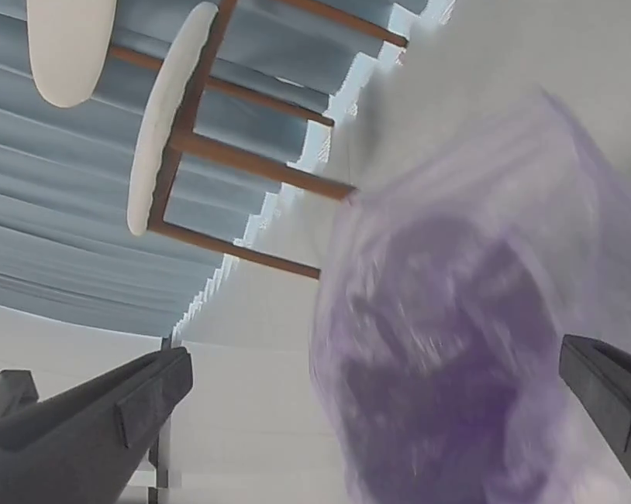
### Let me know the depth of pixel (357, 70).
[a] 60.9 cm
[b] 93.5 cm
[b]

### From the camera, how far is pixel (409, 156)?
[a] 147.6 cm
[b] 35.5 cm
[c] 300.9 cm
[d] 72.4 cm
[d]

### How far is pixel (112, 165) from me, looking through this camera?
[a] 76.7 cm
[b] 124.7 cm
[b]

### From where this photo was taken, how far away is pixel (263, 228)?
[a] 346.5 cm
[b] 148.7 cm
[c] 227.0 cm
[d] 97.4 cm
[b]

### Identify whichever of pixel (94, 93) and pixel (141, 162) lies farther from the camera.
[a] pixel (94, 93)
[b] pixel (141, 162)
[a]

